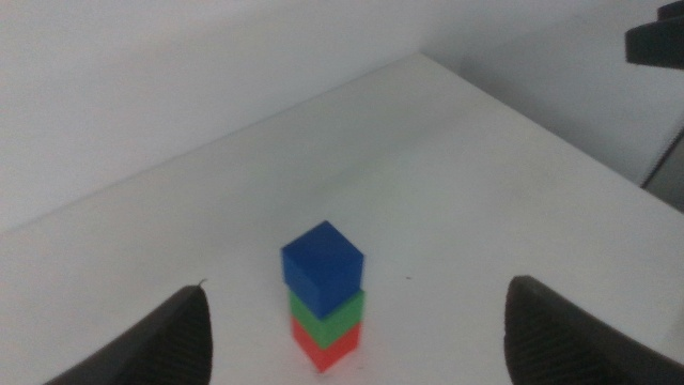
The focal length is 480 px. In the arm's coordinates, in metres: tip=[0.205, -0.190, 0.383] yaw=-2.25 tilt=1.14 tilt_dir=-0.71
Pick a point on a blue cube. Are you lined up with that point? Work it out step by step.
Blue cube: at (322, 258)
Spot straight below the gripper: below the picture
Gap right in the picture ≈ -0.011 m
Gap up in the picture ≈ 0.168 m
Picture right, in the arm's axes = (cos(yaw), sin(yaw)) = (cos(-2.25), sin(-2.25)) = (-0.628, -0.778)
Picture up, in the arm's axes = (-sin(yaw), cos(yaw)) = (0.778, -0.628)
Move = gap right × picture right + gap up × picture up = -0.011 × (-0.628, -0.778) + 0.168 × (0.778, -0.628) = (0.138, -0.097) m
Goal = tip + move = (0.205, -0.190) + (0.138, -0.097) = (0.343, -0.287) m
Length of the move = √(0.138² + (-0.097)²) = 0.169 m
Lined up (within 0.02 m)? 0.169 ≥ 0.02, so no
